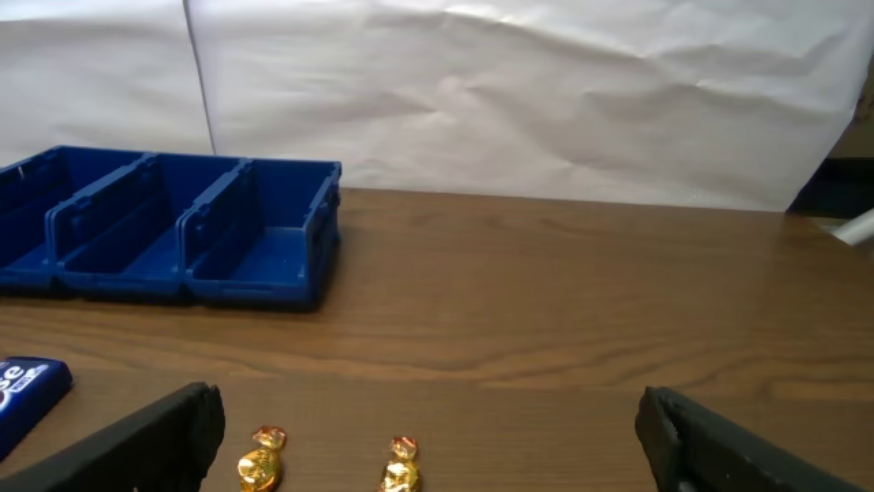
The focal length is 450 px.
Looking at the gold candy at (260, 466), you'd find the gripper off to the right in this shot.
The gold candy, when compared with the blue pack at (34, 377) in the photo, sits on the right.
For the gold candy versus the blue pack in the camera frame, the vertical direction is down.
